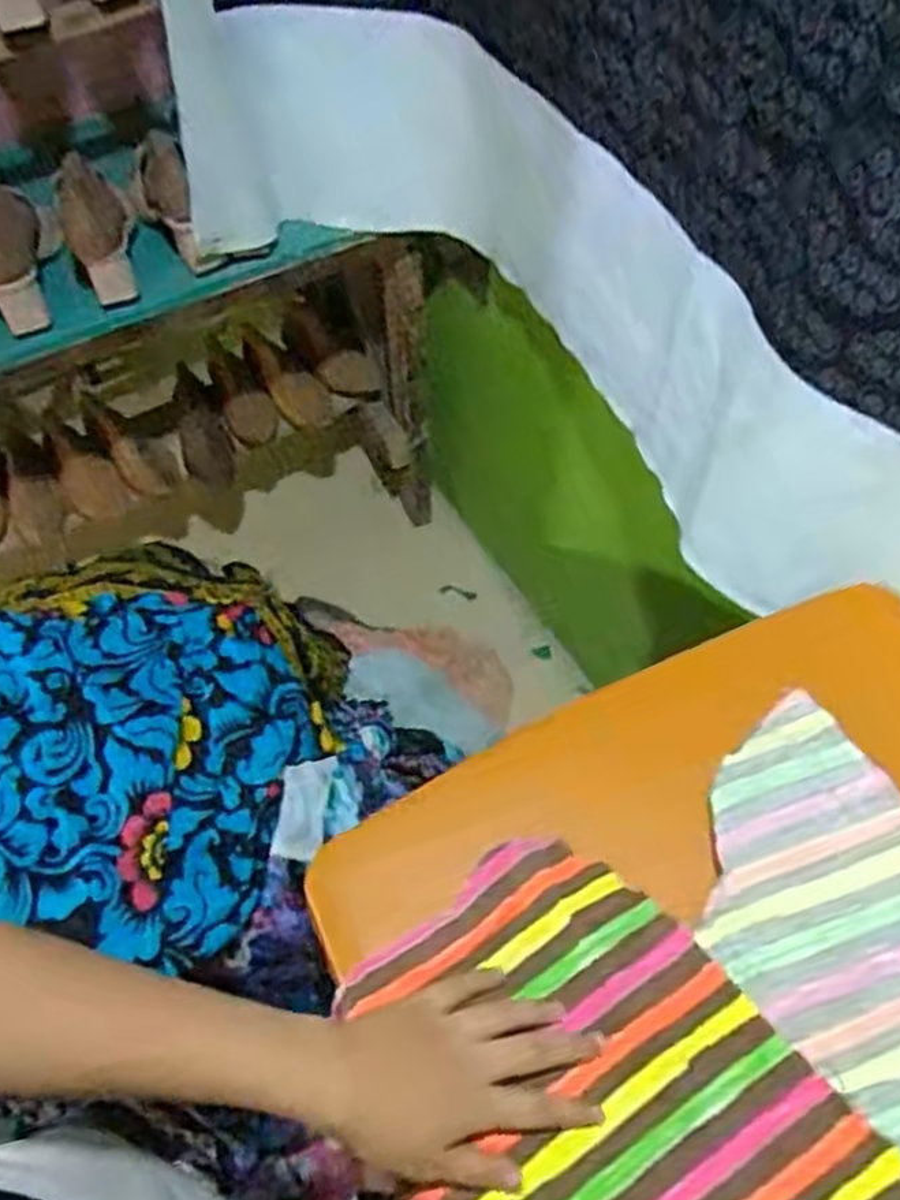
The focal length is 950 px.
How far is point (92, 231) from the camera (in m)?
1.054
